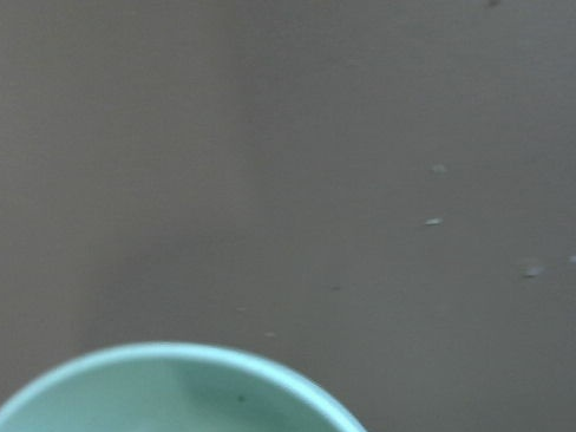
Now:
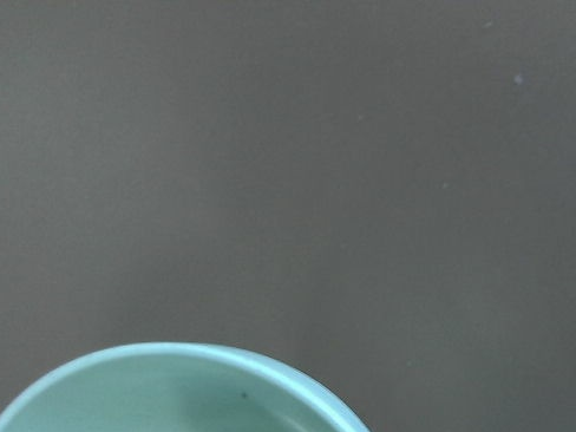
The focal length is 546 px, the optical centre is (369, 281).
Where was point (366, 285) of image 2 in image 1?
out of view
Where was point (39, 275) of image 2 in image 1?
out of view
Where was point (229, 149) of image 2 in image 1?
out of view
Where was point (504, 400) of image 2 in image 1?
out of view
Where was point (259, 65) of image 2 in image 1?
out of view
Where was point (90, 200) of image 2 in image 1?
out of view
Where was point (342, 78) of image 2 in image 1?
out of view
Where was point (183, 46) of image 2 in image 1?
out of view
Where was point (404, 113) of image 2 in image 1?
out of view
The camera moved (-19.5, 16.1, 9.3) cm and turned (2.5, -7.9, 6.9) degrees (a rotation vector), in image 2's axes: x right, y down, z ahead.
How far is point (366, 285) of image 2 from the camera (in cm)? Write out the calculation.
Match in image 1: out of view, so can't triangulate
Depth by eye ~ 21.2 cm
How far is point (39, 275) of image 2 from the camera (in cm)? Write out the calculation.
Match in image 1: out of view, so can't triangulate
Depth by eye ~ 28.0 cm
